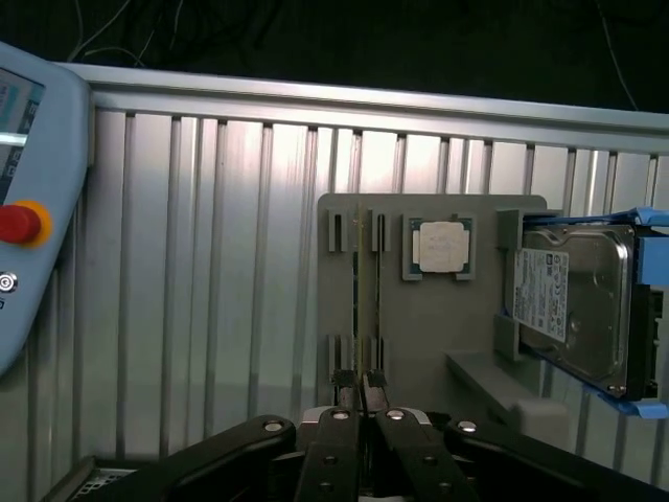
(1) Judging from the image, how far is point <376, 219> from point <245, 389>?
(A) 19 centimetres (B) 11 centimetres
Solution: (A) 19 centimetres
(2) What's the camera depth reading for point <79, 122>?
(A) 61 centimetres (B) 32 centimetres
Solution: (B) 32 centimetres
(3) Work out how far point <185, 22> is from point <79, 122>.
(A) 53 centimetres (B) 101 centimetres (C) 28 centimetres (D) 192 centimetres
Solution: (B) 101 centimetres
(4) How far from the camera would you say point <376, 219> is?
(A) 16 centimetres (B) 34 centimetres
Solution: (B) 34 centimetres
